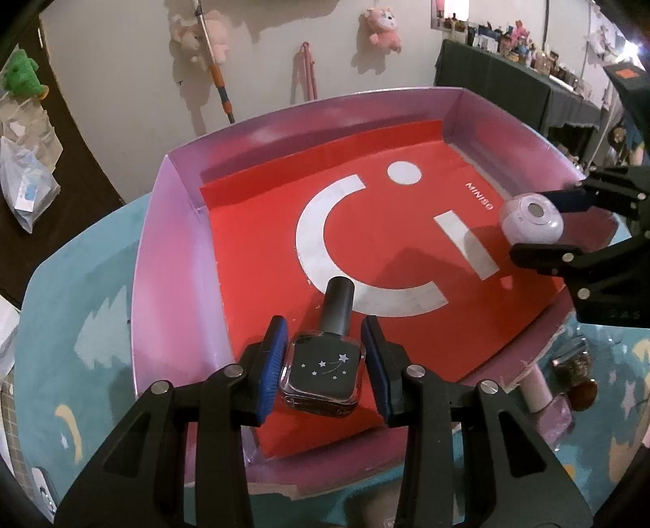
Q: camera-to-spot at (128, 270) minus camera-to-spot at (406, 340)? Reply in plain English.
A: With the spot at (406, 340) set to zero depth, the spot at (128, 270) sits at 5.1 cm.
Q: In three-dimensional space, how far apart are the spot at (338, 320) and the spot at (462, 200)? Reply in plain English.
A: From the spot at (338, 320) to the spot at (462, 200) it is 15.8 cm.
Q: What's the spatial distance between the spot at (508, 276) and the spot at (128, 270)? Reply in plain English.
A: As the crow flies, the spot at (508, 276) to the spot at (128, 270) is 32.4 cm.
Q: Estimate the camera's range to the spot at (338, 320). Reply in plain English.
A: The camera is separated from the spot at (338, 320) by 11.9 cm.
